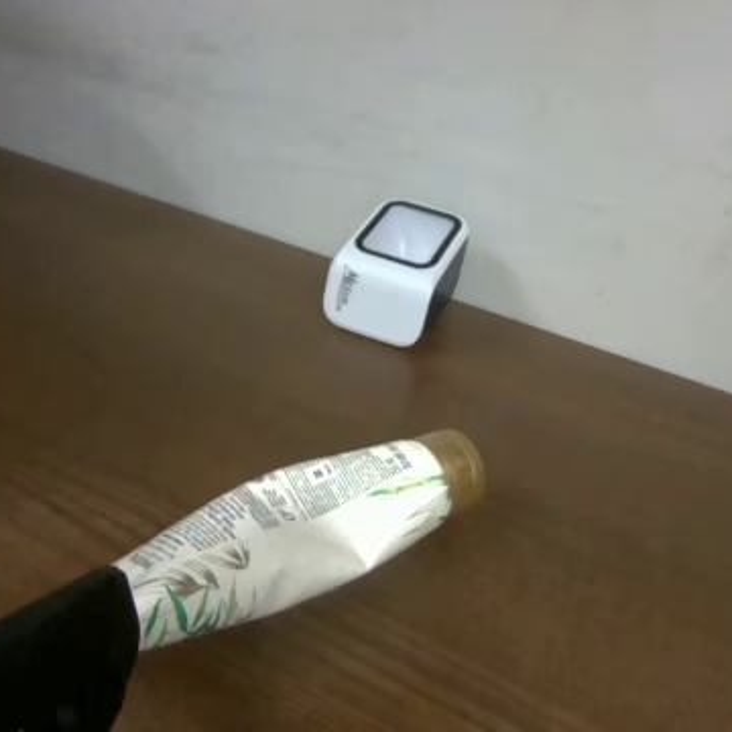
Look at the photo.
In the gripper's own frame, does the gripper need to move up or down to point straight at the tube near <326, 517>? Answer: down
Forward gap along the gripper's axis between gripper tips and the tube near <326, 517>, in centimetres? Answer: 17.6 centimetres
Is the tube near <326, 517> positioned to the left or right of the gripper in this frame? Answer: left
